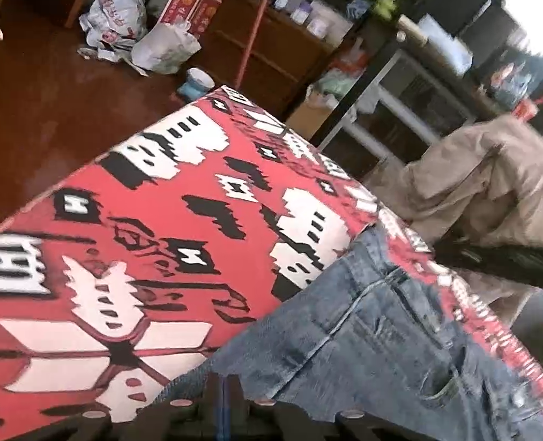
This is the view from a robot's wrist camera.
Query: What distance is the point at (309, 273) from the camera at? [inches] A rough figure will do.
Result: Somewhere near 11 in.
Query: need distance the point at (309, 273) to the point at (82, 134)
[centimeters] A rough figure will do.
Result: About 102 cm.
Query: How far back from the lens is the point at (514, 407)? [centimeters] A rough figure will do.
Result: Estimated at 33 cm.
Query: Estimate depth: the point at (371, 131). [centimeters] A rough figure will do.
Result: 176 cm.
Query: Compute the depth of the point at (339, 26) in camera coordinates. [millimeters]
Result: Roughly 1457 mm.
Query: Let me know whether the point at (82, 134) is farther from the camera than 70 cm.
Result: yes
